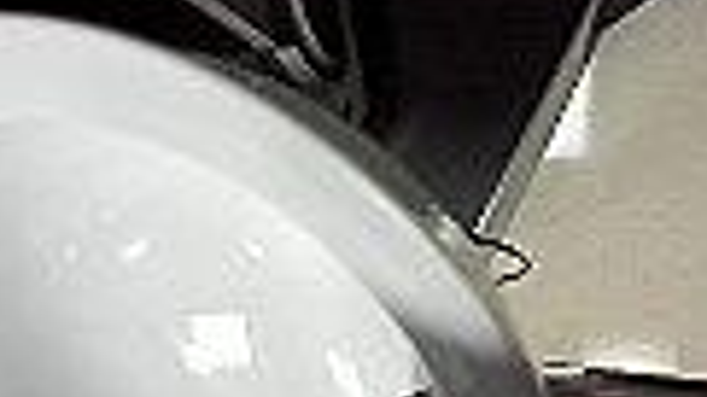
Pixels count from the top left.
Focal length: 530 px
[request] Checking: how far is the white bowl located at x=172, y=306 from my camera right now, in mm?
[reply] 151 mm
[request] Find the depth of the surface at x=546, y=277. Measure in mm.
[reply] 724 mm
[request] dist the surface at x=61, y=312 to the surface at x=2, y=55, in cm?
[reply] 8 cm
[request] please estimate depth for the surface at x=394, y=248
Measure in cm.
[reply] 9 cm
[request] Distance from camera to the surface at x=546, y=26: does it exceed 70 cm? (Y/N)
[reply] N
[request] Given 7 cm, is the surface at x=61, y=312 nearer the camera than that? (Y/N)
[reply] N
